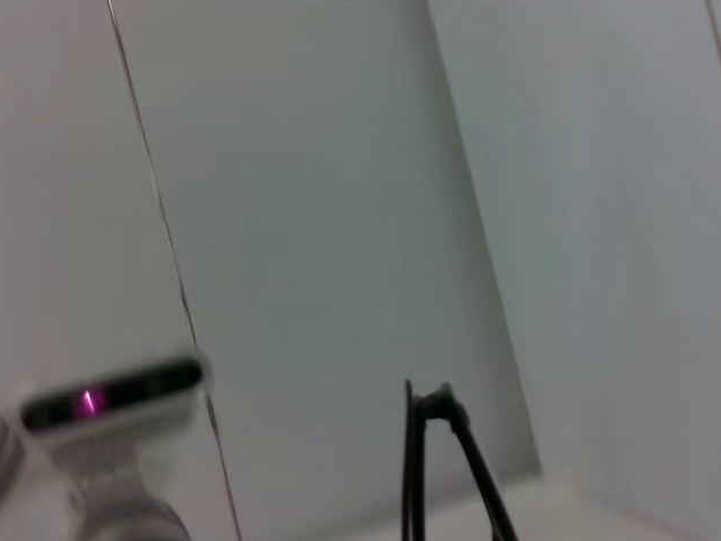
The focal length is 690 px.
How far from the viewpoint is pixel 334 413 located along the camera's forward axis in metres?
0.795

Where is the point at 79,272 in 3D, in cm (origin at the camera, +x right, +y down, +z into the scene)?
(-28.1, 0.2, 70.2)

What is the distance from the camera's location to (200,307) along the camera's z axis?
2.436 ft

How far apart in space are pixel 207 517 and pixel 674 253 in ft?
1.770

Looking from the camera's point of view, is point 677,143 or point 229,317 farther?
point 229,317

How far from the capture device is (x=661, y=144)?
557mm

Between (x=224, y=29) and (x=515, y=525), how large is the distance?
60.5 cm

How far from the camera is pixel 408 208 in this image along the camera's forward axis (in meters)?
0.810

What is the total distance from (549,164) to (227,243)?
34.6 centimetres

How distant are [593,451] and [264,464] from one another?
0.360 metres

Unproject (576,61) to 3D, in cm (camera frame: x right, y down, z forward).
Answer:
(19.4, -18.8, 62.4)

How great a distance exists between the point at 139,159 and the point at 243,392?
10.66 inches

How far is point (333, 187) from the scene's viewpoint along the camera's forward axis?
779mm

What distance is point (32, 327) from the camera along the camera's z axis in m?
0.691

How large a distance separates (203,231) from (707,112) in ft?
1.594

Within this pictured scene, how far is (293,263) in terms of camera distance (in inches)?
30.38

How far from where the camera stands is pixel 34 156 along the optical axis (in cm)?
68.9

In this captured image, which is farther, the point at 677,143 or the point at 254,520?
the point at 254,520

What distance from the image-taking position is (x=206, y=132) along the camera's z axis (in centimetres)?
73.6

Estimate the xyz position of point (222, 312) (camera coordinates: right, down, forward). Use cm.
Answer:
(-14.9, 4.6, 75.0)
